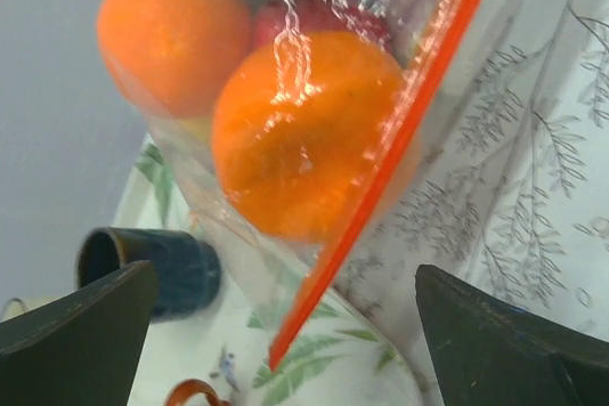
Query: In the left-right direction, how far is the orange ball located at (175,32) from the fingers?
Options: right 4.6cm | left 4.6cm
Result: left 4.6cm
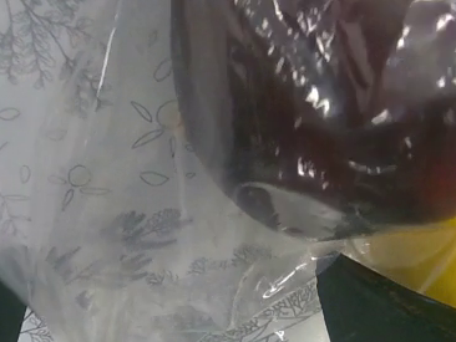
Query: In the left-right direction, how far is the dark red fruit from the fingers?
Options: right 5.3cm | left 5.3cm
Result: right 5.3cm
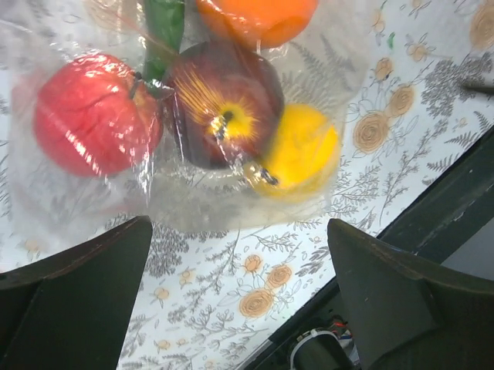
Query: In the left-right direction, how far is the bag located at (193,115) from the fingers?
Options: left 2.5cm | right 2.5cm
Result: left 2.5cm
